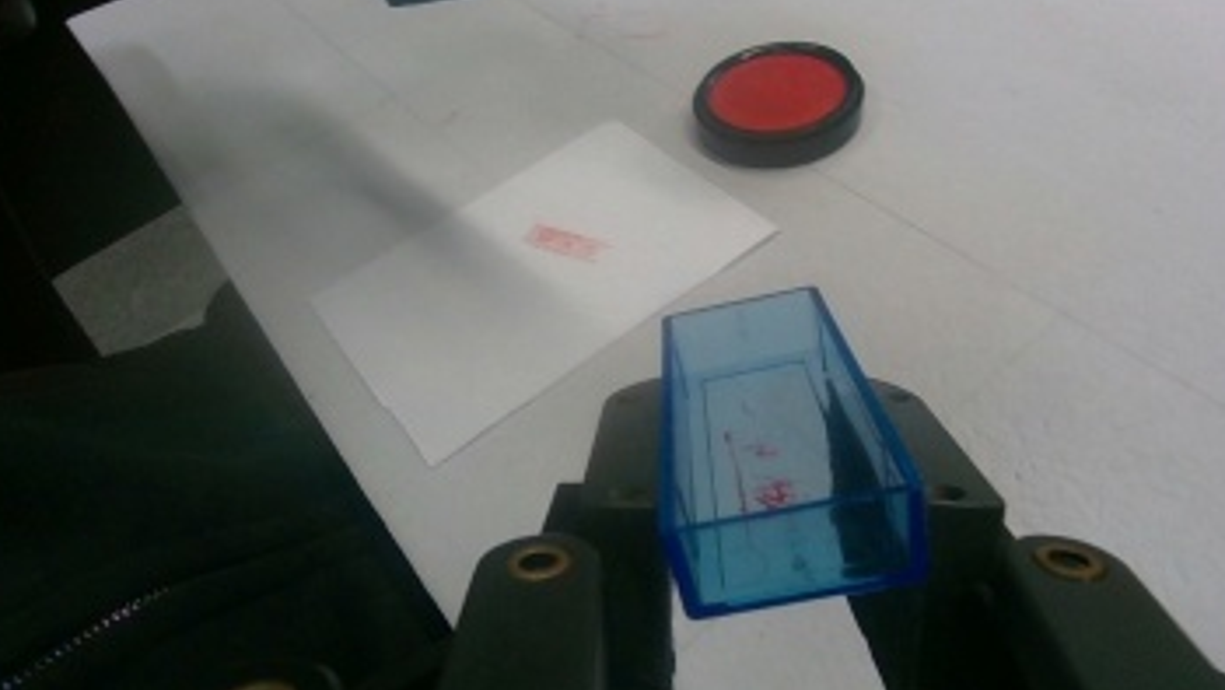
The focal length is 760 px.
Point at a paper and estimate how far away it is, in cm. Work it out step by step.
Pixel: (491, 302)
Edges: (371, 384), (683, 170)
Size in pixels = √((683 − 371)² + (384 − 170)²) = 378 px
Actual size ≈ 14.4 cm
Depth = focal length × actual size / size in pixels = 760 × 14.4 / 378 = 29.0 cm
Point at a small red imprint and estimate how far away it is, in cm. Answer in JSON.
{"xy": [572, 246], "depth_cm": 28.8}
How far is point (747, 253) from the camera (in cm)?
27.3
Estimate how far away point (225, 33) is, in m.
0.431
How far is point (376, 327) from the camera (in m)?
0.277
